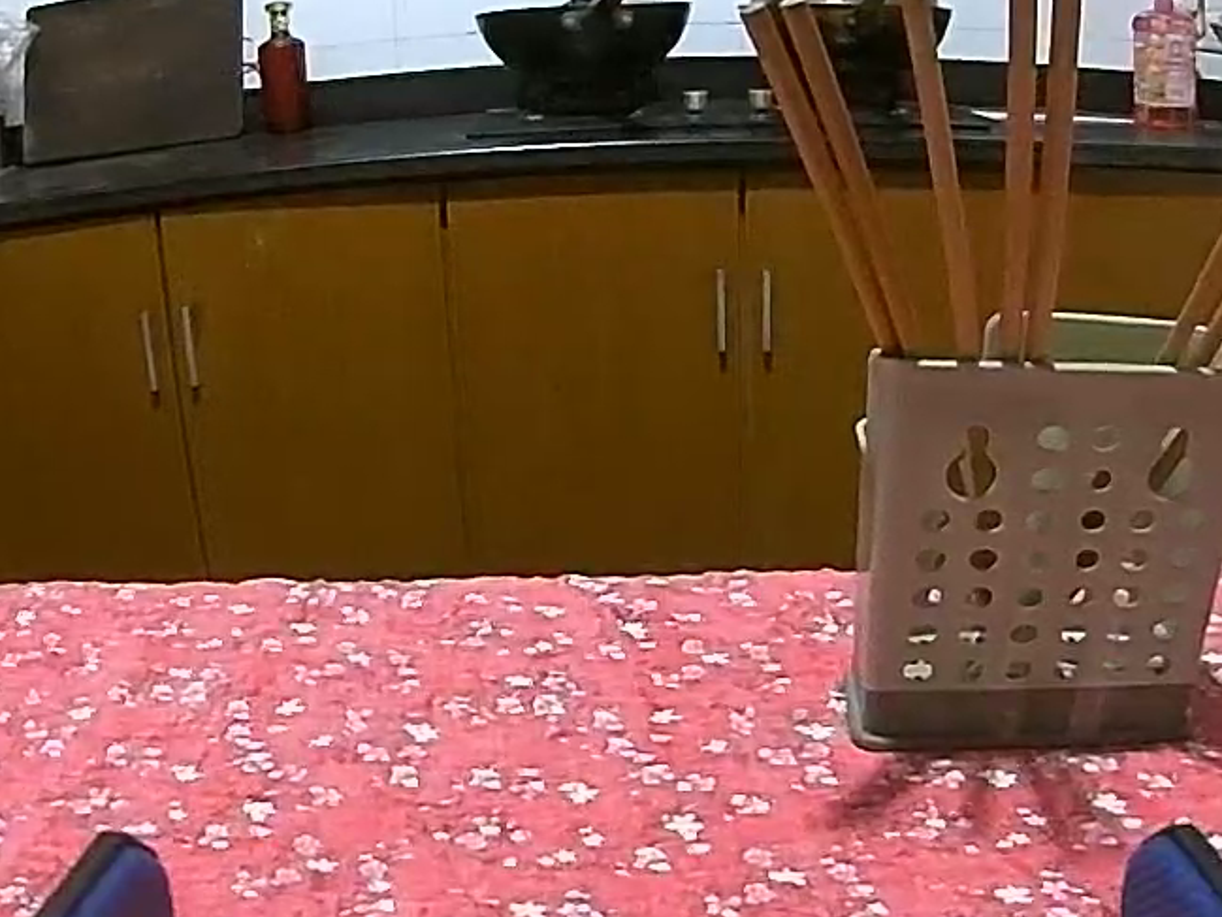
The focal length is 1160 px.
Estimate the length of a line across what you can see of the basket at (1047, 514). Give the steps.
Actual size ≈ 15.2 cm
Edges: (1038, 746), (1069, 314)
Size in the image = √((1069 − 1038)² + (746 − 314)²) = 433 px
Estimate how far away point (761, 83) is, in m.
1.844
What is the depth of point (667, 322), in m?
1.449
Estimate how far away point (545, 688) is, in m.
0.435
